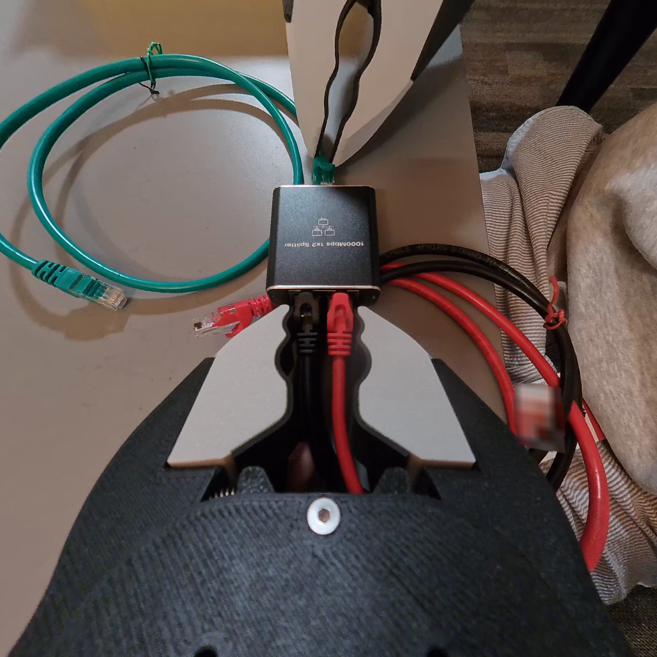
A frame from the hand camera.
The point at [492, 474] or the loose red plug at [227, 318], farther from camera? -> I think the loose red plug at [227, 318].
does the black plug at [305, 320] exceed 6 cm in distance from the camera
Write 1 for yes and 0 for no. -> 1
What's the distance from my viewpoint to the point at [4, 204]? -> It's roughly 17.5 cm from the lens.
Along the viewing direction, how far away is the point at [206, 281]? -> 15.6 cm, roughly.
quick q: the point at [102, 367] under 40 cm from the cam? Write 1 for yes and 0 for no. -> 1
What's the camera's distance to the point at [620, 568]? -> About 20.4 cm from the camera.
